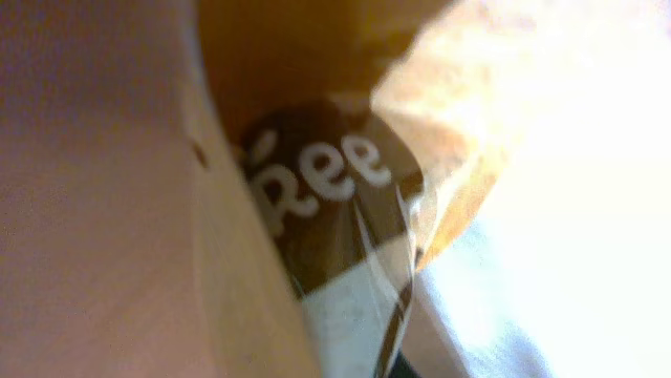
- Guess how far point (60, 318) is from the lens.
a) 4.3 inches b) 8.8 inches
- b
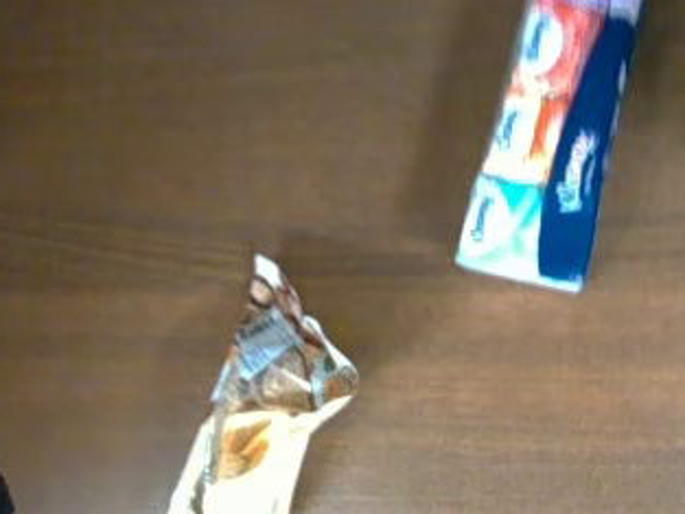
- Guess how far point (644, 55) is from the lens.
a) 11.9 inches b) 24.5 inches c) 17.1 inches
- c
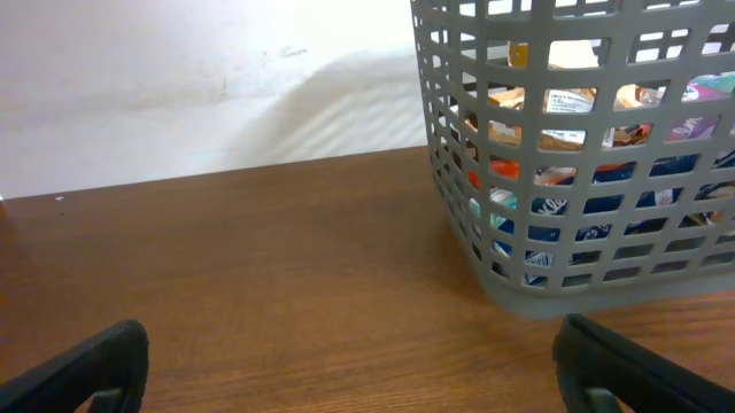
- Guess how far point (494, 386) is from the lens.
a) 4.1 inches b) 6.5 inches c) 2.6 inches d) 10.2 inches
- d
